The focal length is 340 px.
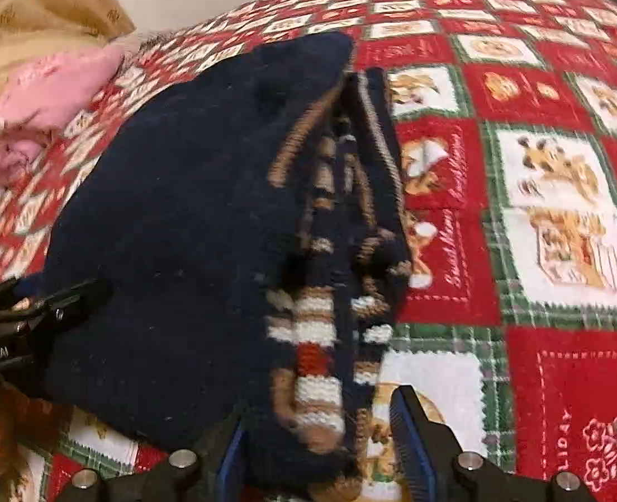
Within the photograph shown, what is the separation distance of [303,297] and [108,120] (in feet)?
1.96

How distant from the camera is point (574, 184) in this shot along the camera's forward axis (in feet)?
0.50

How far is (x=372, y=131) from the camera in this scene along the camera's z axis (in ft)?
0.63

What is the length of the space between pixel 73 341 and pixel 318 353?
13.9 centimetres

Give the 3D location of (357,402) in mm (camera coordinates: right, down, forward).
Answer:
(17, 52, 110)

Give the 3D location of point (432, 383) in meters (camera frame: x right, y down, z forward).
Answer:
(0.047, 0.048, 0.116)

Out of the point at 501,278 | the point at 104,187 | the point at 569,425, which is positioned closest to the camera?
the point at 569,425

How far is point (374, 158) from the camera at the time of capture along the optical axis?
181 millimetres

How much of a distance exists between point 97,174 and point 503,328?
0.25 m

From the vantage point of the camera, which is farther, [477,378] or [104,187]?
[104,187]

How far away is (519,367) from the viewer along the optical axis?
0.11 metres

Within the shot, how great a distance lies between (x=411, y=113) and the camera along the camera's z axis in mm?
225

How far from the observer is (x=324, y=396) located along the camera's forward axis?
10.5cm

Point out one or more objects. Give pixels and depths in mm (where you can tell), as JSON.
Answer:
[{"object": "pink folded garment", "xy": [41, 105]}, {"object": "sweater", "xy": [188, 233], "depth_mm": 159}]

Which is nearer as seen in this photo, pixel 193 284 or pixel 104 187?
pixel 193 284

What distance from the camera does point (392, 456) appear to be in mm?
103

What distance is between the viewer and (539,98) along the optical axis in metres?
0.20

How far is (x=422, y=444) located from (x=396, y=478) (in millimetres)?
36
